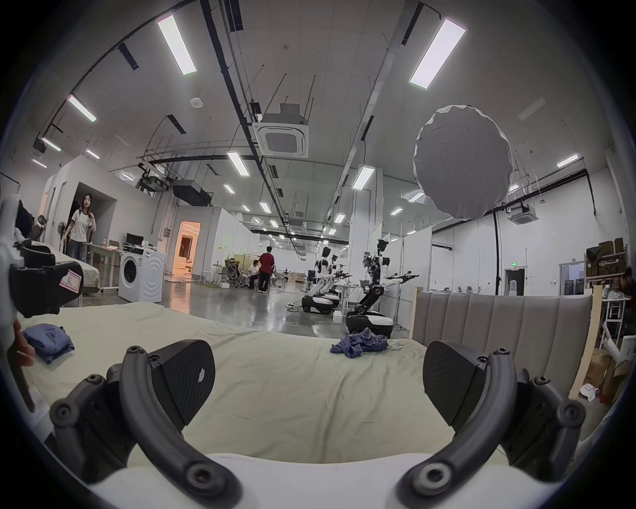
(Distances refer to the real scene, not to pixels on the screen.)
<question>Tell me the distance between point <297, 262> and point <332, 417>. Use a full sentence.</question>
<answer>The distance separating point <297, 262> and point <332, 417> is roughly 8144 millimeters.</answer>
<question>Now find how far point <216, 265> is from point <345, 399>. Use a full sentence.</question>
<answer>Measured in 3D, the distance from point <345, 399> to point <216, 265> is 7647 millimeters.</answer>
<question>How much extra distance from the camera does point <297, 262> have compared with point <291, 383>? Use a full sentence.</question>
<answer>Depth-wise, point <297, 262> exceeds point <291, 383> by 7931 millimeters.</answer>
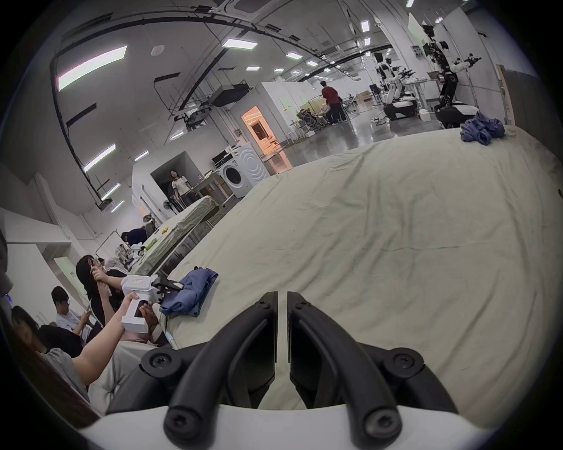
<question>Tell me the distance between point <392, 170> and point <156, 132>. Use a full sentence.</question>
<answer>The distance separating point <392, 170> and point <156, 132> is roughly 8285 millimeters.</answer>
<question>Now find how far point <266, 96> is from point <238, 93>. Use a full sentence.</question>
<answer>Measured in 3D, the distance from point <238, 93> to point <266, 96> is 1287 millimeters.</answer>
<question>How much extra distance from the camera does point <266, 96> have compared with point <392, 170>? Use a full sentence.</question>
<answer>Depth-wise, point <266, 96> exceeds point <392, 170> by 5385 millimeters.</answer>
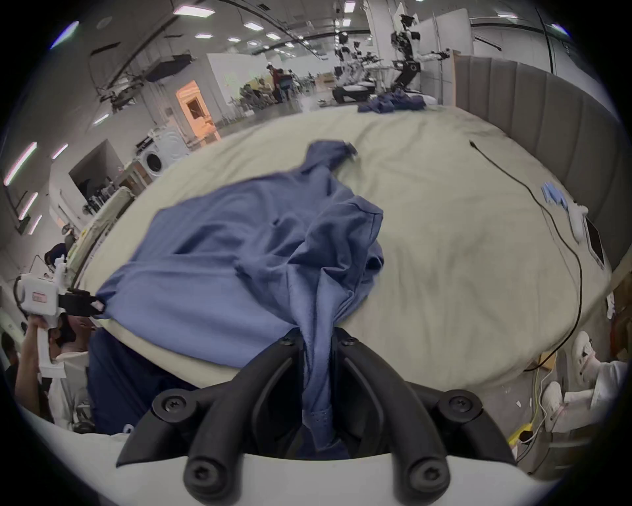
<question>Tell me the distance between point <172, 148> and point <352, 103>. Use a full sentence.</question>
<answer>The distance separating point <172, 148> and point <352, 103> is roughly 3403 millimeters.</answer>
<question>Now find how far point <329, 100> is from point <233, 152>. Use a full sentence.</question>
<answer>Measured in 3D, the distance from point <233, 152> to point <329, 100> is 4085 millimeters.</answer>
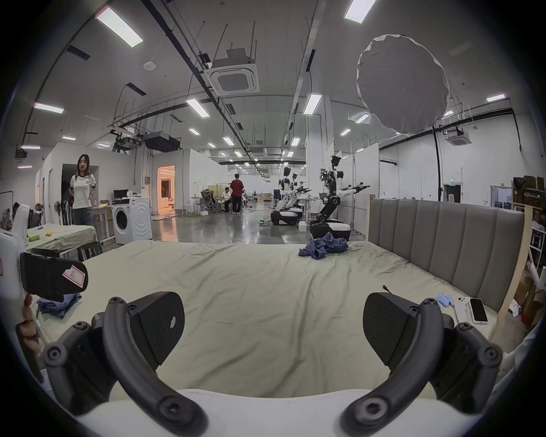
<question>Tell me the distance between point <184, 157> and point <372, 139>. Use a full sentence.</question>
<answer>The distance separating point <184, 157> and point <372, 139> is roughly 10375 millimeters.</answer>
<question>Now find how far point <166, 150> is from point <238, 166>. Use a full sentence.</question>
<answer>Measured in 3D, the distance from point <238, 166> to point <166, 150> is 3879 millimeters.</answer>
